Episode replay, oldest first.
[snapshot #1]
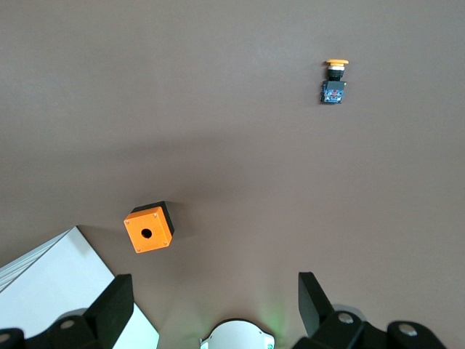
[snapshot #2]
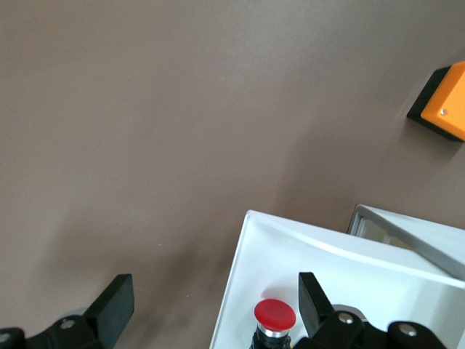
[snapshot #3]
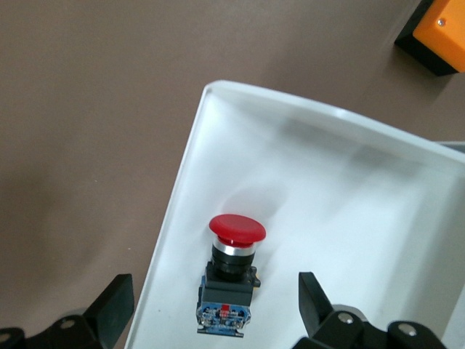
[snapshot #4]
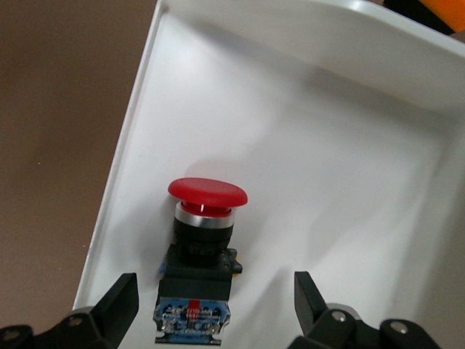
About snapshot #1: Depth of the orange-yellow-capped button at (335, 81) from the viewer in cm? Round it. about 51 cm
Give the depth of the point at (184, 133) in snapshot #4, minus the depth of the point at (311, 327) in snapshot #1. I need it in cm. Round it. 2 cm
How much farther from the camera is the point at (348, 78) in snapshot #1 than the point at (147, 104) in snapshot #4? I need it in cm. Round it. 39 cm
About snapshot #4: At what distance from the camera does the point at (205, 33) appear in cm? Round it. about 15 cm
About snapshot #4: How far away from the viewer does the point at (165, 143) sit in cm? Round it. about 15 cm
